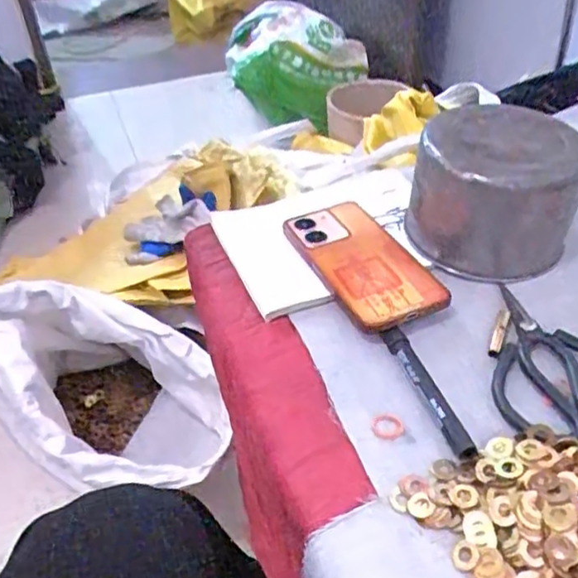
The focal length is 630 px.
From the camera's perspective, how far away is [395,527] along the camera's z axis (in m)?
0.36

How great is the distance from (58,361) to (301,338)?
1.906 feet

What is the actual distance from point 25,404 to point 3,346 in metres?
0.08

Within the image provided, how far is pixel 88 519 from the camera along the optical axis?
346mm

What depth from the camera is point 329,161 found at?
1.08 m

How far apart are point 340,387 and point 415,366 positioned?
0.178 ft

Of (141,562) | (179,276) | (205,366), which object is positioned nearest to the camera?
(141,562)

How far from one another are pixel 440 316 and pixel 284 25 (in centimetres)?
104.8

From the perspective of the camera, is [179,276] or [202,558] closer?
[202,558]

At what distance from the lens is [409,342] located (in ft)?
1.49

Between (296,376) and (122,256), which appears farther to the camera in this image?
(122,256)

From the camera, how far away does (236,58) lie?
59.59 inches

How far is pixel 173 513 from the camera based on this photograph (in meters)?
0.37

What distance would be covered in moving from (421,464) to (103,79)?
148.4 centimetres

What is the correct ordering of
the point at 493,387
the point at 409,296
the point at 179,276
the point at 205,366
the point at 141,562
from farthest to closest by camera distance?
the point at 179,276 > the point at 205,366 > the point at 409,296 > the point at 493,387 > the point at 141,562

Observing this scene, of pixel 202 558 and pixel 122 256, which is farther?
pixel 122 256

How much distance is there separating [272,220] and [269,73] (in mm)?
896

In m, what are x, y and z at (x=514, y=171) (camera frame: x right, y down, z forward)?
(0.159, -0.083, 0.442)

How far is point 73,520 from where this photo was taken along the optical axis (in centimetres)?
34.3

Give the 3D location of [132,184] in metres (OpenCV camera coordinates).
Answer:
(-0.321, -0.214, 1.290)

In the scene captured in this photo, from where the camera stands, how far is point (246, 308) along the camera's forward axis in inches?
19.47

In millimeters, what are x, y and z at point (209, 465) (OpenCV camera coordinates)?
(-84, 186, 657)

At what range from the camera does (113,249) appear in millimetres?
1001
